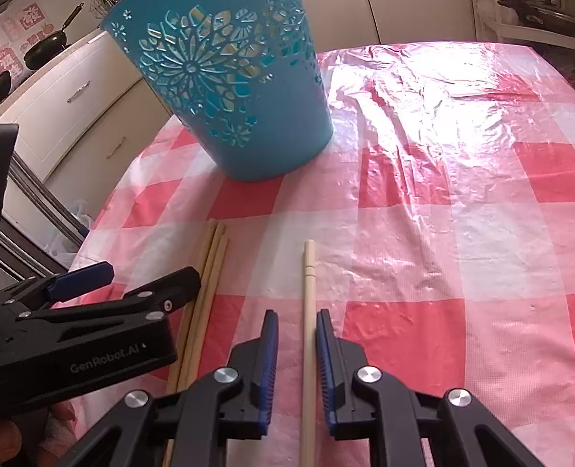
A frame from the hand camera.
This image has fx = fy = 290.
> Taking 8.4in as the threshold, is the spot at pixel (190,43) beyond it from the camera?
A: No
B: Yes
A
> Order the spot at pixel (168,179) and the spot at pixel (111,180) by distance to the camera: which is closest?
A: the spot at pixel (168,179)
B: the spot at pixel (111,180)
A
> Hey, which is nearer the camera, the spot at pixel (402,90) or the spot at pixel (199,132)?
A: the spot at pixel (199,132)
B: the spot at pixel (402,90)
A
